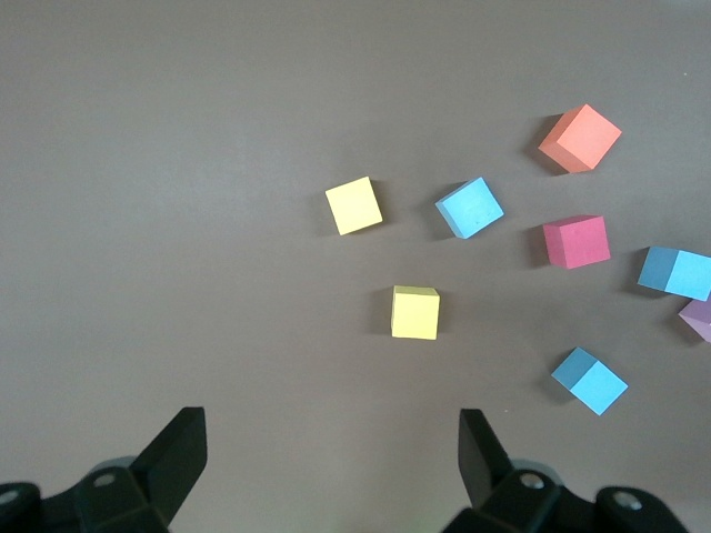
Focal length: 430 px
- relative to the light blue foam cube located at <470, 208>, is the red block located at <579, 141> left or right in the picture?
(A) left
(B) right
- B
- Is the red block located at <579, 141> narrow enough relative to a 100 mm gripper opening?
(A) No
(B) Yes
- B
- Is the light blue foam cube located at <470, 208> more than 50 mm wide?
(A) No
(B) Yes
- B
- Is the pink block located at <576, 239> down or up from the red block located at <579, 141>, going by the image?
(A) up
(B) down
- B
- If the pink block located at <576, 239> had to go to where the light blue foam cube located at <470, 208> is, what would the move be in the camera's left/right, up/down and forward/back directions?
(A) right: 145 mm, then down: 41 mm, then back: 6 mm
(B) left: 145 mm, then up: 41 mm, then back: 6 mm
(C) right: 145 mm, then up: 41 mm, then back: 6 mm
(D) left: 145 mm, then down: 41 mm, then back: 6 mm
- B
